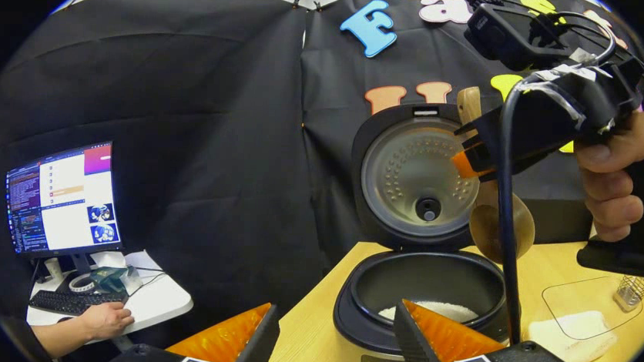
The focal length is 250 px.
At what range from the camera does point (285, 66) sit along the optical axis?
0.95m

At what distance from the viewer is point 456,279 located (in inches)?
11.83

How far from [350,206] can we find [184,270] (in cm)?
69.4

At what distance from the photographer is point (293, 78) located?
980mm

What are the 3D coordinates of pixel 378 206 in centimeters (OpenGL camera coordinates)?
(8.8, -4.5, -36.9)

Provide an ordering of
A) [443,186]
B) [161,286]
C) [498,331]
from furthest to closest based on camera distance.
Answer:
[161,286] → [443,186] → [498,331]

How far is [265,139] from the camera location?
0.92 meters

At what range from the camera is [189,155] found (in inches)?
29.51

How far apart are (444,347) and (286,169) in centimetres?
92.9

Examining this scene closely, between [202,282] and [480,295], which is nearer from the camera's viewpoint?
[480,295]

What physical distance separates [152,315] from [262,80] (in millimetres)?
940

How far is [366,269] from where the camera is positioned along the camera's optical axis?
0.991 ft

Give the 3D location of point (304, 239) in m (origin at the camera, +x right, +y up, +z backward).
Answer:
(-0.075, -0.276, -0.998)

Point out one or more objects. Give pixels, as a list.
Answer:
- clear tray [589, 299]
- wooden spoon [484, 226]

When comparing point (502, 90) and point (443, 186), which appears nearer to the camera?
point (443, 186)

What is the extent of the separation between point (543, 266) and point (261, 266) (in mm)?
987

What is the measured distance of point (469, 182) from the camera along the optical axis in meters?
0.31

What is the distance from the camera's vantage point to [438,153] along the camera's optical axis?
0.31 m
